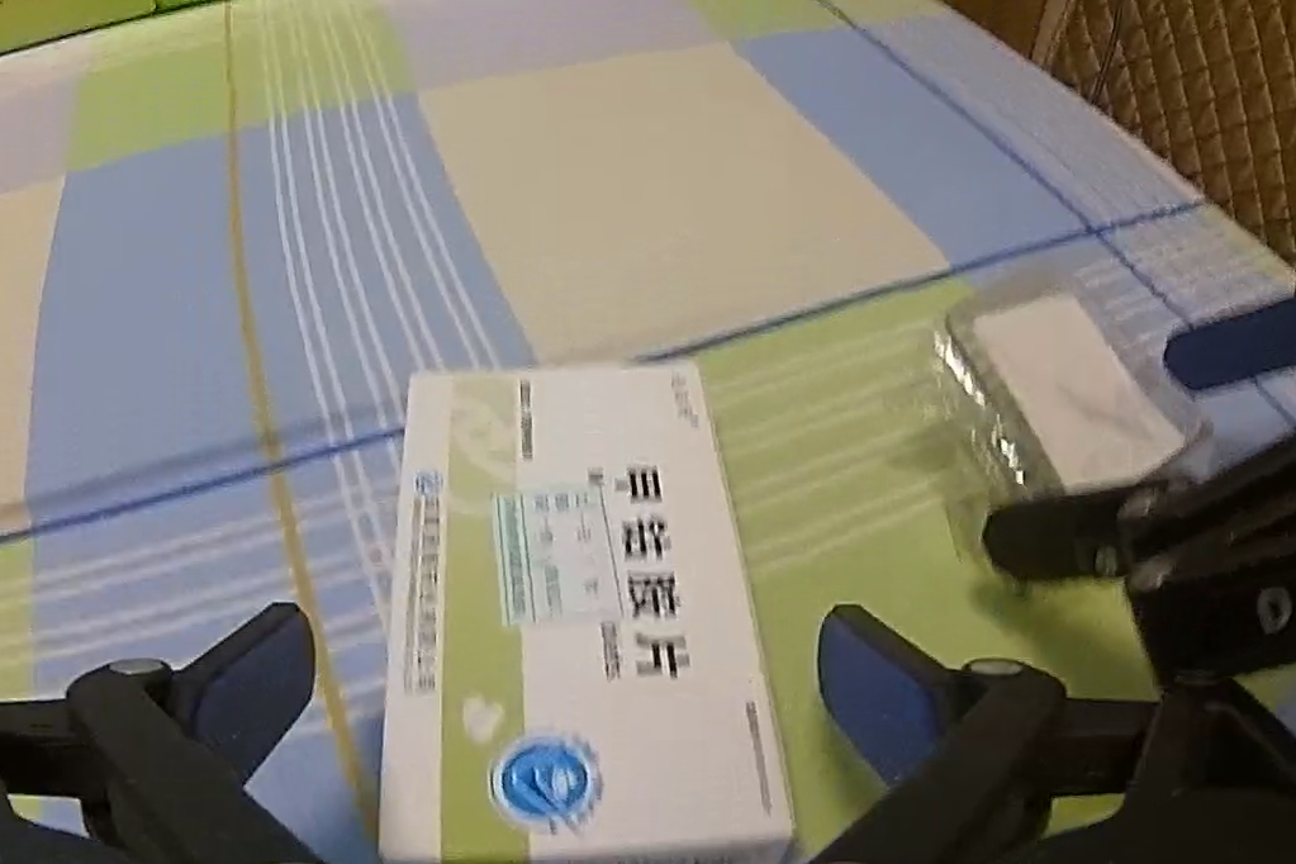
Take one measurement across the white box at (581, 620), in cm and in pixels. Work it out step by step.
Actual span ≈ 6.9 cm
Edge pixels: (390, 617), (754, 623)
Span in pixels = √((754 - 390)² + (623 - 617)²) = 364 px
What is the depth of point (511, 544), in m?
0.19
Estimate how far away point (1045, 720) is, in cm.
8.3
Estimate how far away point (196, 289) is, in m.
0.28
